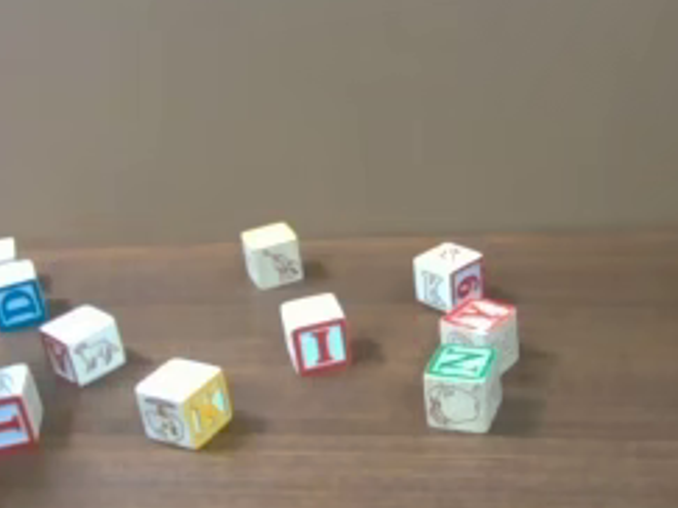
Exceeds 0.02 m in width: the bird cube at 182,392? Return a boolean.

true

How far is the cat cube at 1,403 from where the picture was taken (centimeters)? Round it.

around 43 cm

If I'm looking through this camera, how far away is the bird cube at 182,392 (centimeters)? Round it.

around 42 cm

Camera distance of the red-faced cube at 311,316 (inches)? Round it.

around 19 in

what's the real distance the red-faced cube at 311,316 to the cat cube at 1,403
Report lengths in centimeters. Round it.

around 15 cm

